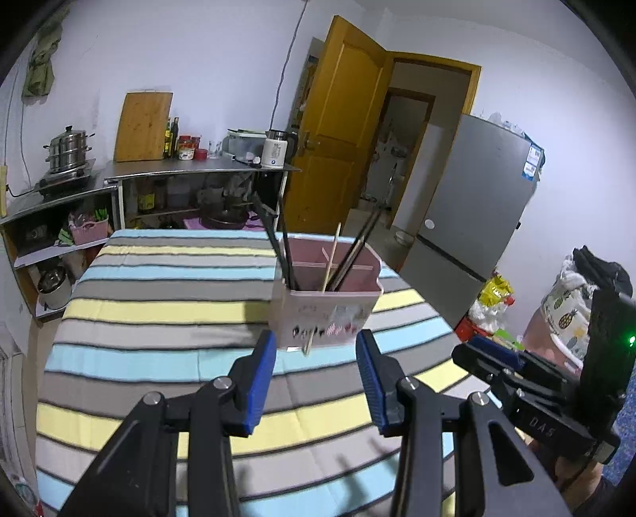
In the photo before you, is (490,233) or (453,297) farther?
(453,297)

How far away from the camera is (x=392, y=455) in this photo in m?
0.238

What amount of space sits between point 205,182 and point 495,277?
1.983 meters

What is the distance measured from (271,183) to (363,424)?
1685 millimetres

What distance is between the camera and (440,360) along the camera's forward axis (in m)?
0.394

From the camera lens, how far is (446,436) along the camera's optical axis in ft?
0.877

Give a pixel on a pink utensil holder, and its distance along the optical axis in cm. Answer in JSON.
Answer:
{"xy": [326, 314], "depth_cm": 33.5}

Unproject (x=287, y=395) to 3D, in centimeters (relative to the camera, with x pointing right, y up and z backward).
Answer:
(-3.6, -15.8, -28.7)

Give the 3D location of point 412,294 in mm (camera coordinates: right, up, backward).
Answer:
(233, -50, -553)

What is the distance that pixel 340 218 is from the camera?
2.333 m

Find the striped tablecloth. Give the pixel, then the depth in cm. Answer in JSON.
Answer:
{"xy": [159, 310], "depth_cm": 33.4}

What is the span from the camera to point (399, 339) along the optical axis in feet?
1.377

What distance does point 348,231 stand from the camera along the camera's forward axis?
2.800 metres

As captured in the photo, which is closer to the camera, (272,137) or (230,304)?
(230,304)

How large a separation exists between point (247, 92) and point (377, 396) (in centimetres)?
188.1

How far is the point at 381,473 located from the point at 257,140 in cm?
167.3

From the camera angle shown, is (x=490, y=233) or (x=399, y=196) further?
(x=399, y=196)

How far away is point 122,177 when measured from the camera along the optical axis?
0.793 meters

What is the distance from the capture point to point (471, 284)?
111.7 centimetres
